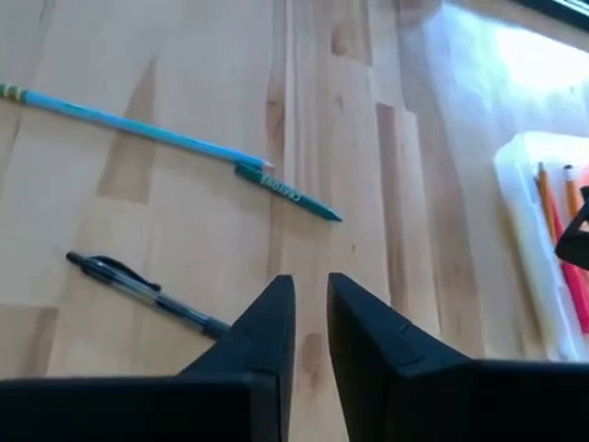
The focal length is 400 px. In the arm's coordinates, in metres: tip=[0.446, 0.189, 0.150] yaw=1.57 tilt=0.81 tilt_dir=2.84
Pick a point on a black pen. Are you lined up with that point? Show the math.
Black pen: pixel (146, 291)
Spot straight below the gripper: (211, 344)
Error right in the picture ≈ -0.041 m
Error up in the picture ≈ 0.027 m
Picture right, in the arm's axes = (cos(yaw), sin(yaw)) = (cos(1.57), sin(1.57)) = (0.001, 1.000)
Picture up, in the arm's axes = (-sin(yaw), cos(yaw)) = (-1.000, 0.001)
Move = error right × picture right + error up × picture up = -0.041 × (0.001, 1.000) + 0.027 × (-1.000, 0.001) = (-0.027, -0.041) m
New position = tip + move = (0.446, 0.189) + (-0.027, -0.041) = (0.419, 0.148) m
Distance to move = √((-0.027)² + (-0.041)²) = 0.049 m
Lined up (within 0.02 m)? 0.049 ≥ 0.02, so no
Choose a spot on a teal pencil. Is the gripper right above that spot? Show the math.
Teal pencil: pixel (165, 134)
Spot straight below the gripper: (211, 344)
Error right in the picture ≈ -0.041 m
Error up in the picture ≈ 0.135 m
Picture right, in the arm's axes = (cos(yaw), sin(yaw)) = (cos(1.57), sin(1.57)) = (0.001, 1.000)
Picture up, in the arm's axes = (-sin(yaw), cos(yaw)) = (-1.000, 0.001)
Move = error right × picture right + error up × picture up = -0.041 × (0.001, 1.000) + 0.135 × (-1.000, 0.001) = (-0.135, -0.041) m
New position = tip + move = (0.446, 0.189) + (-0.135, -0.041) = (0.311, 0.148) m
Distance to move = √((-0.135)² + (-0.041)²) = 0.141 m
Lined up (within 0.02 m)? 0.141 ≥ 0.02, so no
